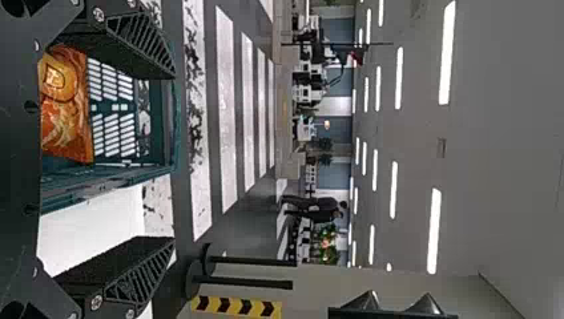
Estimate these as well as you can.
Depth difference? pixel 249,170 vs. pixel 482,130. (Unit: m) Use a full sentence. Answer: Seen from the camera, pixel 249,170 lies further off than pixel 482,130 by about 1.48 meters.
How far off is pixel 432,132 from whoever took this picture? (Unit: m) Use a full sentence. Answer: From the viewpoint of this photo, pixel 432,132 is 4.14 meters away.
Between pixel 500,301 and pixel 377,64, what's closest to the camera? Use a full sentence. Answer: The nearer to the camera, of pixel 500,301 and pixel 377,64, is pixel 500,301.
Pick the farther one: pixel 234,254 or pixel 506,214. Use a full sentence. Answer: Given pixel 234,254 and pixel 506,214, the farther one from the lens is pixel 234,254.
